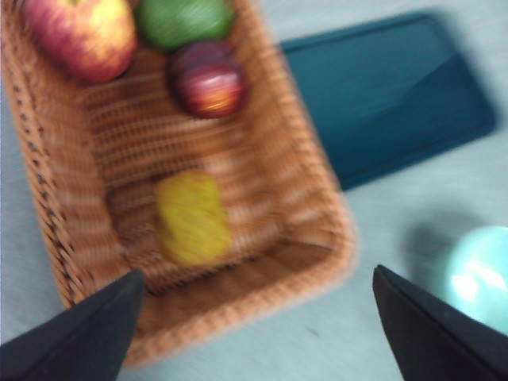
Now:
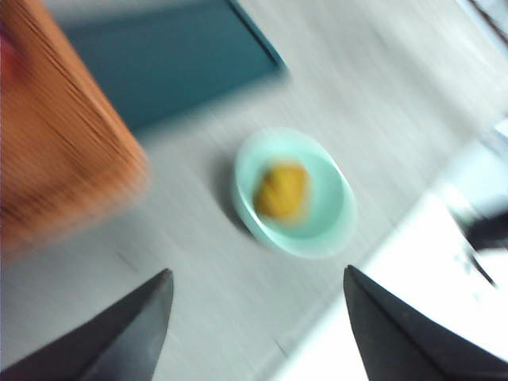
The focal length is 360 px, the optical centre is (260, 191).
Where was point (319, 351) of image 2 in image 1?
out of view
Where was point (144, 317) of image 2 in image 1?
on the gripper
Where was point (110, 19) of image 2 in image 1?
[336, 55]
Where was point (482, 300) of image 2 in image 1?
out of view
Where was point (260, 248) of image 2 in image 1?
hidden
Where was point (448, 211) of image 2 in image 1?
out of view
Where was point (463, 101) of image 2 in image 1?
out of view
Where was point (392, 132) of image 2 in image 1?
out of view
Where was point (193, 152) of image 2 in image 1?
[393, 216]
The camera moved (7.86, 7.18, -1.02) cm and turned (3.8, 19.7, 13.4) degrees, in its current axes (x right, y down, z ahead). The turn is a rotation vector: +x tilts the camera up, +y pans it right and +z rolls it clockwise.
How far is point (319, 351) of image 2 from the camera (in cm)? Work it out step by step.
Match in image 1: out of view, so can't triangulate
Estimated depth ≈ 34.8 cm
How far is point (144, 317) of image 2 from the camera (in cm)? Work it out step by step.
Match in image 1: it moves with the camera, so can't triangulate
Estimated depth ≈ 9.7 cm
